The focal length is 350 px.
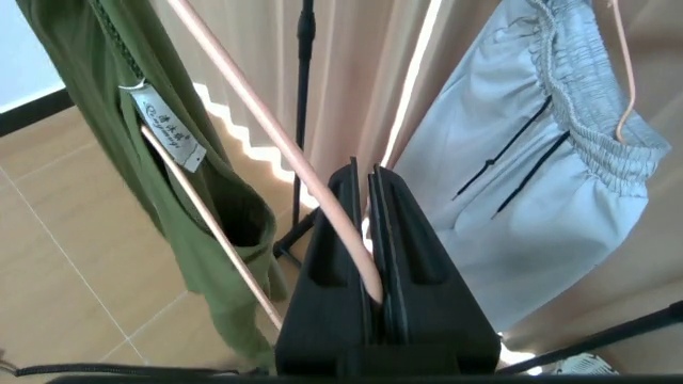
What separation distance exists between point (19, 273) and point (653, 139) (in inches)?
61.59

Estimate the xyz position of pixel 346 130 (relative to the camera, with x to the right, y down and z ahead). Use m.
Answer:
(0.015, -0.203, 1.107)

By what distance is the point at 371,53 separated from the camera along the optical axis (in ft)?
2.865

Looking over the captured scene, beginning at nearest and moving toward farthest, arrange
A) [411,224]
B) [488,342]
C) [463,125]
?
[488,342], [411,224], [463,125]

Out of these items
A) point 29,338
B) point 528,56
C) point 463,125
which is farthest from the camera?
point 29,338

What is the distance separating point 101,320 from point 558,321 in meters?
1.319

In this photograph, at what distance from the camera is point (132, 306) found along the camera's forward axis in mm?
1094

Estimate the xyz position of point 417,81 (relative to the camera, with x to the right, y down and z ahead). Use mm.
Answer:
(167, -248, 761)

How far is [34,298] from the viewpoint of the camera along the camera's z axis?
1.075m

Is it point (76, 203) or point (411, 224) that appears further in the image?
point (76, 203)

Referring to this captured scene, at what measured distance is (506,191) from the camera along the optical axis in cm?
48.7

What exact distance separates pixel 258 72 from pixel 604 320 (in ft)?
4.063

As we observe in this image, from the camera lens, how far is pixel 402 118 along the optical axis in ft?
2.853

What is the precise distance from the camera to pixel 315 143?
3.906 feet

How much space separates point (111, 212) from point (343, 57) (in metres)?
0.999

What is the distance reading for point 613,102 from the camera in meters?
0.358

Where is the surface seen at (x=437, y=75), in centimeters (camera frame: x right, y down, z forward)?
(19.6, -24.7, 71.6)

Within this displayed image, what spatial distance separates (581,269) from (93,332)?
1.255 metres

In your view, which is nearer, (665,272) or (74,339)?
(665,272)

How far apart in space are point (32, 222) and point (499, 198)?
1.477 metres

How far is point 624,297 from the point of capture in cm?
74.2

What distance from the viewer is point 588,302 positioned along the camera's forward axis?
82.0 cm

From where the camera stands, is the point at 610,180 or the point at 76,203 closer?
the point at 610,180
